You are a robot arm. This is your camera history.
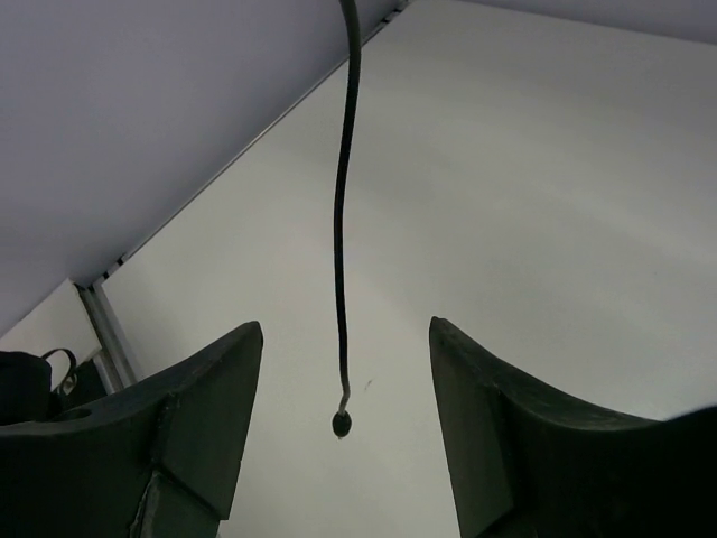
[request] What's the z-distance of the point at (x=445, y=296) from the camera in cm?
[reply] around 42.8 cm
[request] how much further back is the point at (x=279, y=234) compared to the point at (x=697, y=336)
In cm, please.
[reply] around 23.2 cm
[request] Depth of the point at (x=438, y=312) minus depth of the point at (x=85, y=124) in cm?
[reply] around -17.1 cm
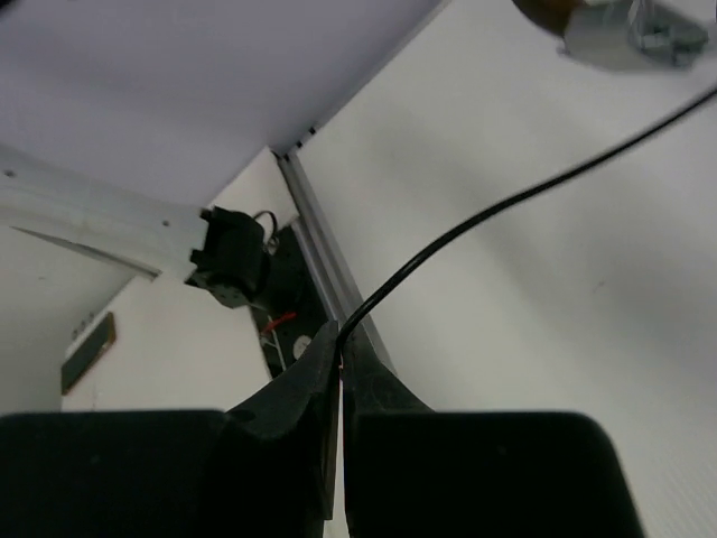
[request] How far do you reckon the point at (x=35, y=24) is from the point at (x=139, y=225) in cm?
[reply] around 32.3 cm
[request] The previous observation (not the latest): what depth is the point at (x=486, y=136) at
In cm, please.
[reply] around 51.4 cm
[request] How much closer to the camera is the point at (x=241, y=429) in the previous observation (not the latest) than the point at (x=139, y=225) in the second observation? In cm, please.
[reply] 27.2 cm
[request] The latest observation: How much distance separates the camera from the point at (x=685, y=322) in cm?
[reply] around 29.8 cm
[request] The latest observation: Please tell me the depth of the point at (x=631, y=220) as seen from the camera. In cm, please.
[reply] around 34.3 cm
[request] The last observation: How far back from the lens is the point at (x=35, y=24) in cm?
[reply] around 50.6 cm
